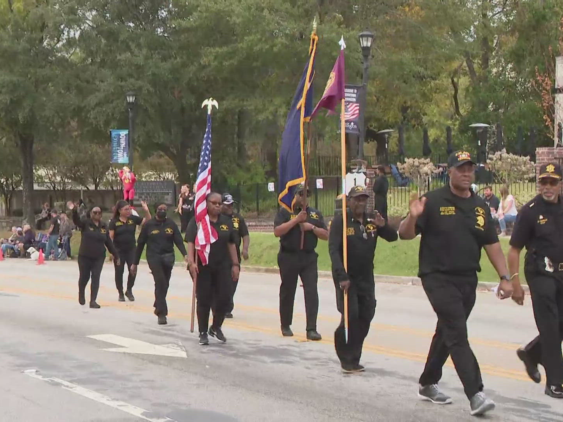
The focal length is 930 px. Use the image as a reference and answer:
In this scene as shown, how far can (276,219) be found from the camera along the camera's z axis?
11.1m

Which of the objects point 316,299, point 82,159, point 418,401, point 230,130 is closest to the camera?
point 418,401

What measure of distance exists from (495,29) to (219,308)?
133 ft

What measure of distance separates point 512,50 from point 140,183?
859 inches

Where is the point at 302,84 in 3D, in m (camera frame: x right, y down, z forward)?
(0.23, -1.41, 10.38)

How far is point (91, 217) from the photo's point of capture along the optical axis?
595 inches

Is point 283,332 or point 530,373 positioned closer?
point 530,373

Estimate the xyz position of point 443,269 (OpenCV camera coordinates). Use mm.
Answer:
(1221, 438, 7000)

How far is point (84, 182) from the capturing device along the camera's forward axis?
67.2 metres

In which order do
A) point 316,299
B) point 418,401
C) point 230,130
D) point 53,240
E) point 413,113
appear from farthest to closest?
1. point 413,113
2. point 230,130
3. point 53,240
4. point 316,299
5. point 418,401

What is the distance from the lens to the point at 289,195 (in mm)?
10515

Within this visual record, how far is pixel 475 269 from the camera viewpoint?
7094 millimetres

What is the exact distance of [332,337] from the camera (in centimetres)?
1142

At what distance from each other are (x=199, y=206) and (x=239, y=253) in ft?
16.2

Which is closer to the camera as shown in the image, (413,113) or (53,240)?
(53,240)

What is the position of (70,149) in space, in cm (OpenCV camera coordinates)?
(-1236, -363, 5468)

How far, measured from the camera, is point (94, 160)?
63.0 meters

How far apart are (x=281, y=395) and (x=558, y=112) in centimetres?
3369

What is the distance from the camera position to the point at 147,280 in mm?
21554

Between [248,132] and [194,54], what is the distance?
473 centimetres

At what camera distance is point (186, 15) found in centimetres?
3754

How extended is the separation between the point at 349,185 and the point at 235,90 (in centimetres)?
1728

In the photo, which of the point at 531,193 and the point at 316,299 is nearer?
the point at 316,299
